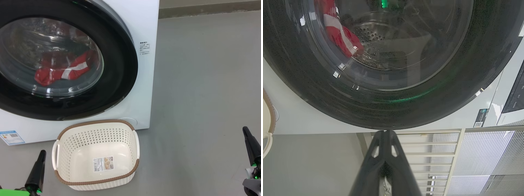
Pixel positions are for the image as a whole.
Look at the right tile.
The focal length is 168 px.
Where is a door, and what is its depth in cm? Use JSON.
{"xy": [302, 77], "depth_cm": 36.1}
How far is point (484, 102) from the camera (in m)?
0.430
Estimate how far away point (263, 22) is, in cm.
29.3
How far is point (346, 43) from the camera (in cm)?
41.6
